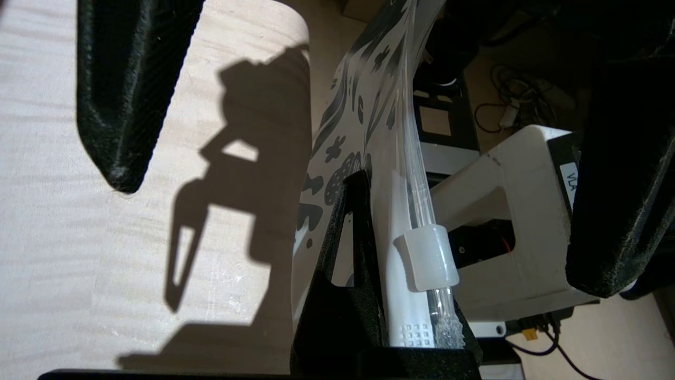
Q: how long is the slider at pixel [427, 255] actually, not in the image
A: 0.012 metres.
